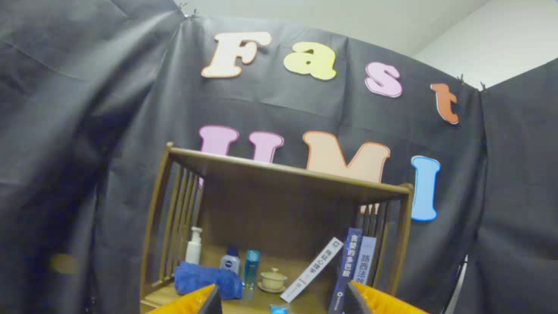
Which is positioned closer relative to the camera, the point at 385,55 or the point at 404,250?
the point at 404,250

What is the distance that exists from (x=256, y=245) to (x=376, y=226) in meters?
0.387

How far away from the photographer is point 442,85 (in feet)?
3.772

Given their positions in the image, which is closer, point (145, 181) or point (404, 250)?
point (404, 250)

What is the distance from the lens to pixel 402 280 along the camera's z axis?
30.47 inches

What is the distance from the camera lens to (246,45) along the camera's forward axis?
1.075 metres

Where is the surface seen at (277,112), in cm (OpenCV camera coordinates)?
(-0.8, -20.0, 94.8)

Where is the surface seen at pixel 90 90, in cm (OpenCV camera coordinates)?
(-59.2, -27.1, 59.8)

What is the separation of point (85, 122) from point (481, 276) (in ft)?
5.749

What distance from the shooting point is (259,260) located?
28.88 inches

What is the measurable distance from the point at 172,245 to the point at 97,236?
35.6 centimetres

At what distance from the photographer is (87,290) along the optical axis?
0.540m

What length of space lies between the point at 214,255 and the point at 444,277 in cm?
98.6

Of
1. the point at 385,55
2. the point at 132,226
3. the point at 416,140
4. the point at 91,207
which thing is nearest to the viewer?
the point at 91,207

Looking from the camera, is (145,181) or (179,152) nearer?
(179,152)

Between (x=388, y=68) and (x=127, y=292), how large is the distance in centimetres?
160.8

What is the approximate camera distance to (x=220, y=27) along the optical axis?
1.120 m

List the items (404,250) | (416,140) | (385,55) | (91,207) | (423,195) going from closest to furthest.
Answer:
(404,250) → (91,207) → (423,195) → (416,140) → (385,55)

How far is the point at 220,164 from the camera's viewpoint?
0.535 meters

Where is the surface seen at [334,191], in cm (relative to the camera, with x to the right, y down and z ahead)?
(14.5, 10.1, 63.8)

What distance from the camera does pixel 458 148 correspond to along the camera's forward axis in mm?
988

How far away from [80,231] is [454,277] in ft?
5.105

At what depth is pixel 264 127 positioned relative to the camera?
3.027 feet
